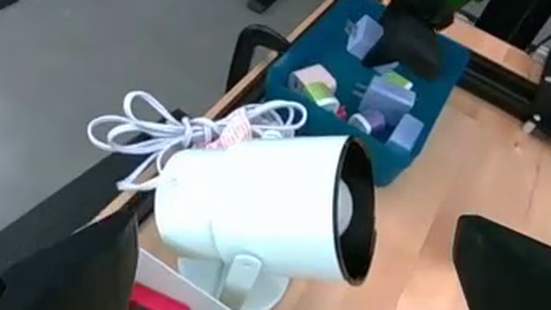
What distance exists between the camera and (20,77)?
1.695 metres

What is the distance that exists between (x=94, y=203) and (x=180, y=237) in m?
0.530

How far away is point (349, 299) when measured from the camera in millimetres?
504

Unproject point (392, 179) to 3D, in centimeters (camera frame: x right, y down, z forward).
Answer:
(13.0, 2.7, 59.2)

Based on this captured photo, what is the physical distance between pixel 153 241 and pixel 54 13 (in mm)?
1727

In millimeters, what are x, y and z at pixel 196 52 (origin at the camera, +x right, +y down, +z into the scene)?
(-302, -391, 1988)

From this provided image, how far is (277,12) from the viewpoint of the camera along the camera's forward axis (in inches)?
89.58

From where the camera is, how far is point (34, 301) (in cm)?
6.6

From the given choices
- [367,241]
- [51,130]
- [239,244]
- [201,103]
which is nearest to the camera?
[239,244]

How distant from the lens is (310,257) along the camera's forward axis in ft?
1.163

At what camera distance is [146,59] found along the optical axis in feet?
6.231

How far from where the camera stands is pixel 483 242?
96 millimetres

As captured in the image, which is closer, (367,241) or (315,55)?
(367,241)

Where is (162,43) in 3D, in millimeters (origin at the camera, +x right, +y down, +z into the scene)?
(-432, -428, 1980)

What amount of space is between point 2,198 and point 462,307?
4.206ft

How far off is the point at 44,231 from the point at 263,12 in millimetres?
1645

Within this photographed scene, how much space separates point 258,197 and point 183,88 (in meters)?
1.539

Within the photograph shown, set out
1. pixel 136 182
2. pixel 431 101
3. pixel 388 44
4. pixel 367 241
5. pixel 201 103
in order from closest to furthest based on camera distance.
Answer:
pixel 367 241 < pixel 136 182 < pixel 388 44 < pixel 431 101 < pixel 201 103

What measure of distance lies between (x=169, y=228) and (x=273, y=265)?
3.53 inches

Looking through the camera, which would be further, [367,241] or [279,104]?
[279,104]

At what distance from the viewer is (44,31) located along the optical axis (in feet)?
6.097

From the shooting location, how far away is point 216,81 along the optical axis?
191.7 centimetres

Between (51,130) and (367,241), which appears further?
(51,130)
